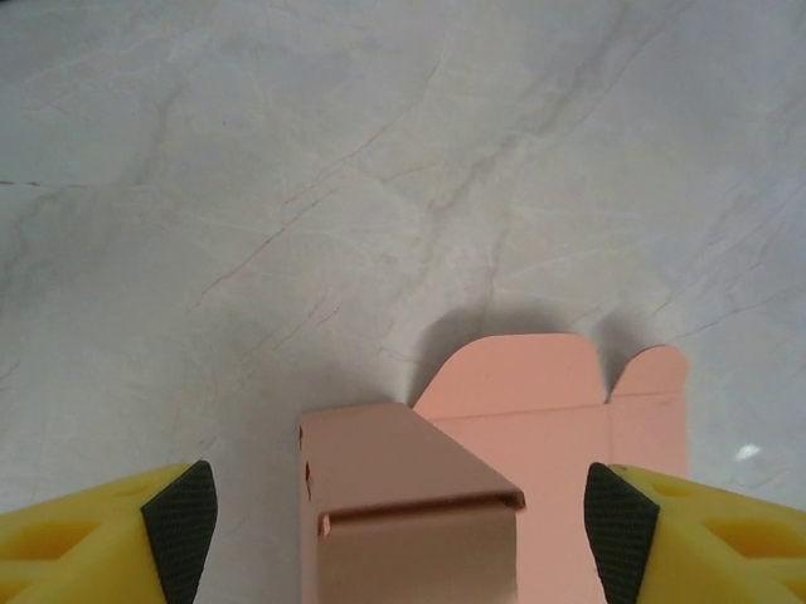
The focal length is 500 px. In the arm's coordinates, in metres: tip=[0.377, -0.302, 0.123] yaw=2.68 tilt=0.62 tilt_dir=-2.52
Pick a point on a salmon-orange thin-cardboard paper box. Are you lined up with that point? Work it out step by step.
Salmon-orange thin-cardboard paper box: at (522, 399)
Going straight down, the gripper lands at: (389, 481)
Error right in the image: about 0.087 m
Error up in the image: about 0.004 m
Image right, in the arm's axes = (cos(yaw), sin(yaw)) = (cos(2.68), sin(2.68)) = (-0.895, 0.445)
Image up, in the arm's axes = (-sin(yaw), cos(yaw)) = (-0.445, -0.895)
Move = error right * image right + error up * image up = 0.087 * (-0.895, 0.445) + 0.004 * (-0.445, -0.895) = (-0.080, 0.035) m
Target = tip + move = (0.377, -0.302) + (-0.080, 0.035) = (0.297, -0.267) m
Length of the move = sqrt((-0.080)^2 + 0.035^2) = 0.087 m
Lined up (within 0.02 m)? 0.087 >= 0.02, so no
